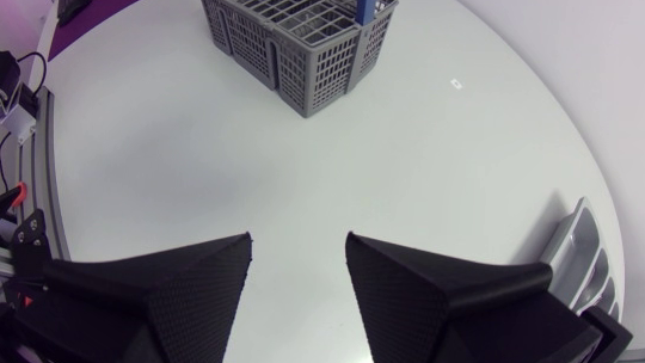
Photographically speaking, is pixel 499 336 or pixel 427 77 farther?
pixel 427 77

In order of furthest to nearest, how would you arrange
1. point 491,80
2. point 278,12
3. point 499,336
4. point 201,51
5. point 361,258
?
1. point 491,80
2. point 201,51
3. point 278,12
4. point 361,258
5. point 499,336

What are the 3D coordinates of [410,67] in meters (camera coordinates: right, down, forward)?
(0.137, -0.172, 0.375)

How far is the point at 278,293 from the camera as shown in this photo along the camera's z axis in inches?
9.99

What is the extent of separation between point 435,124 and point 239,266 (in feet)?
1.044

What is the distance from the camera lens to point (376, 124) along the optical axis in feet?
1.085

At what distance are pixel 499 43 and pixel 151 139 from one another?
0.672 meters

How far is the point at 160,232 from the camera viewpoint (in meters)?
0.262

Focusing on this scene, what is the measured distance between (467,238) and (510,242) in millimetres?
76

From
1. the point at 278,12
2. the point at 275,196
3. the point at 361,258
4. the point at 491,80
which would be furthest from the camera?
the point at 491,80

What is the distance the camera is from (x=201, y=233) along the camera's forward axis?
0.267m

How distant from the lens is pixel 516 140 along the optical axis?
0.349 metres

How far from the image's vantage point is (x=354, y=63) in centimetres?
27.9

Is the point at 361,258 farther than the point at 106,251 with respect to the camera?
No

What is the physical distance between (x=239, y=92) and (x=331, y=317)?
292 mm

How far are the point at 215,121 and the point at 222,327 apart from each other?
276 millimetres

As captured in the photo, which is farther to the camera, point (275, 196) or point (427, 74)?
point (427, 74)

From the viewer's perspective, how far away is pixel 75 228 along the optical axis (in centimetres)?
24.5

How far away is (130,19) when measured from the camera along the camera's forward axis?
389 millimetres

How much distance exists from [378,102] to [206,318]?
1.071 ft

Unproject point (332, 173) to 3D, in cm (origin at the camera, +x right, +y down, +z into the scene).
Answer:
(1.1, -0.9, 30.3)

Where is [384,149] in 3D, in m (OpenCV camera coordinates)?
(0.074, -0.037, 0.320)

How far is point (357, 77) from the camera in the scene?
315mm
